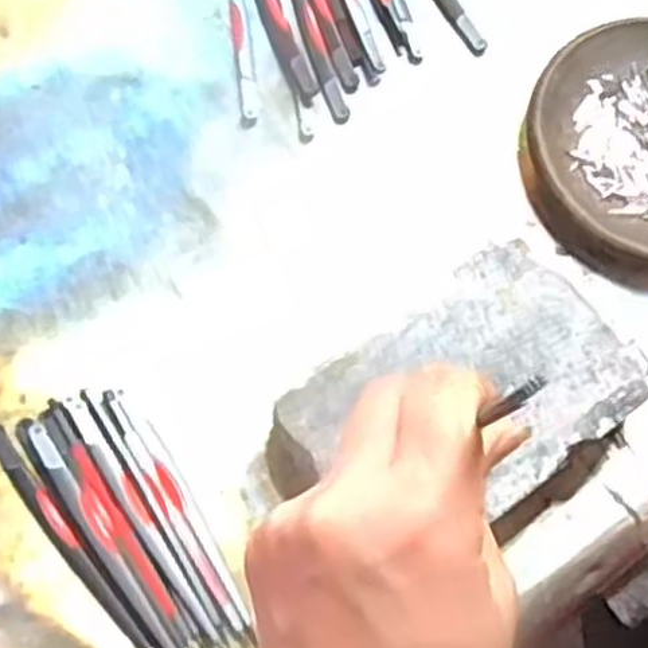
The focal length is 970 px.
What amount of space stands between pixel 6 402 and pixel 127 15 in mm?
182

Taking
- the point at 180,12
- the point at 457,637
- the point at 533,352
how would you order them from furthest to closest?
the point at 180,12
the point at 533,352
the point at 457,637

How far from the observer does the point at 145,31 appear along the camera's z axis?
0.433 metres

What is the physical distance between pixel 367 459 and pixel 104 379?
0.519 ft

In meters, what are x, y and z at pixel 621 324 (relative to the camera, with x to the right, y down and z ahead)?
(0.121, 0.000, 0.392)

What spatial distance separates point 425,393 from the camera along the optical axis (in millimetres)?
258

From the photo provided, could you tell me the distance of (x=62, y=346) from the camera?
384mm

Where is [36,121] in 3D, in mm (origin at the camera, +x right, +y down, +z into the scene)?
(-124, -87, 419)

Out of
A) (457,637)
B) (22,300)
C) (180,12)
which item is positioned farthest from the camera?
(180,12)

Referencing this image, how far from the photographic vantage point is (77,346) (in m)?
0.384

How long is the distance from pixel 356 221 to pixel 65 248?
12.1 cm

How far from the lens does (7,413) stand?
1.237 feet

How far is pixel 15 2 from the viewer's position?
439mm

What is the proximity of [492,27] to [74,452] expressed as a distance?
25.6cm

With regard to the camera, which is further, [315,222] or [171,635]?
[315,222]

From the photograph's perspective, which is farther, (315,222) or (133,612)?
(315,222)

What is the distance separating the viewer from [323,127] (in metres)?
0.417

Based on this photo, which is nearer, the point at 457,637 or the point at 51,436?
the point at 457,637

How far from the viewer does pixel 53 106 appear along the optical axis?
0.421m

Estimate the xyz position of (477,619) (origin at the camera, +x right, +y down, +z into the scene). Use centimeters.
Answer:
(3.8, 7.2, 23.8)

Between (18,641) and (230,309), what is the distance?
5.81 inches

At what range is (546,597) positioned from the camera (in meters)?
0.361

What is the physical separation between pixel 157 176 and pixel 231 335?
77 millimetres
